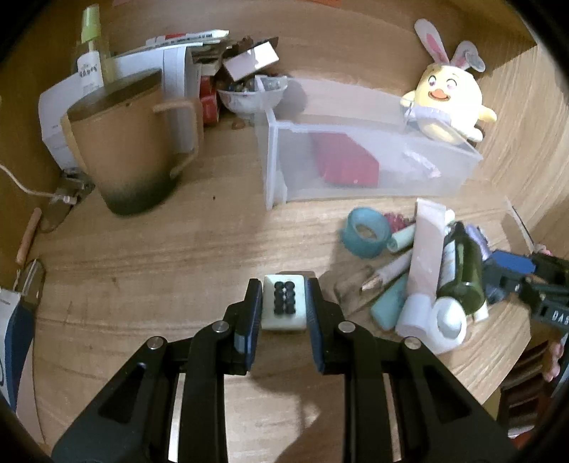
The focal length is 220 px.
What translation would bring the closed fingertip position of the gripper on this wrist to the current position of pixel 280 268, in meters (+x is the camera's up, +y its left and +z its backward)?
(0.008, 0.003, -0.021)

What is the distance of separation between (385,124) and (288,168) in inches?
9.73

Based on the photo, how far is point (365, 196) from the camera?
0.205m

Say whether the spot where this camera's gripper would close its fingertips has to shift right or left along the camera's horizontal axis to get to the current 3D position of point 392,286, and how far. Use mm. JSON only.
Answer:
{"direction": "right", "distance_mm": 75}

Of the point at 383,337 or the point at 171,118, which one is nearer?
the point at 383,337

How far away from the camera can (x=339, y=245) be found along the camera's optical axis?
0.168m

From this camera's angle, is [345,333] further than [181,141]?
No

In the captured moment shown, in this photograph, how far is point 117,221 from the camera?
0.164 m

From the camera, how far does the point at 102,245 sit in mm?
147

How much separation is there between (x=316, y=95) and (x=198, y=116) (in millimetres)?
181

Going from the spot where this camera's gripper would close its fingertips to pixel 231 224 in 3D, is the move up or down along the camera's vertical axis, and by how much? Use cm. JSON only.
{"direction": "up", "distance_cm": 3.9}

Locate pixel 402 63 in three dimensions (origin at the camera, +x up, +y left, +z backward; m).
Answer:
(0.351, -0.249, -0.307)

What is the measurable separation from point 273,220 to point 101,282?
15.5 cm

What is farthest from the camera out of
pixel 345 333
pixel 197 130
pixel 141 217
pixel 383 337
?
pixel 141 217

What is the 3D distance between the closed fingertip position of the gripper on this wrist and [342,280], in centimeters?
3.9

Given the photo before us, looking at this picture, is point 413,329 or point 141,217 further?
point 141,217

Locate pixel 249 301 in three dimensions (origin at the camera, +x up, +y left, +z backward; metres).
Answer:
(-0.033, 0.016, -0.096)

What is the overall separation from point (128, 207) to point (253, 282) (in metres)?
0.139

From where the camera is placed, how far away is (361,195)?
203 millimetres

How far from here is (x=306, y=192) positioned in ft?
0.609

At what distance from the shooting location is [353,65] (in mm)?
314

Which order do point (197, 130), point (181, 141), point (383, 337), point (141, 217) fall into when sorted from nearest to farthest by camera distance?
point (383, 337) → point (197, 130) → point (141, 217) → point (181, 141)

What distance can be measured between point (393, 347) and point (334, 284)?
80 mm

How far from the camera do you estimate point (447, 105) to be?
0.263 meters

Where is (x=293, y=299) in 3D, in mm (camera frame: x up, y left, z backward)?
(-36, -5, -111)

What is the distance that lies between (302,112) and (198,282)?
9.96 inches

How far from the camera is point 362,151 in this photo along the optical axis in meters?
0.156
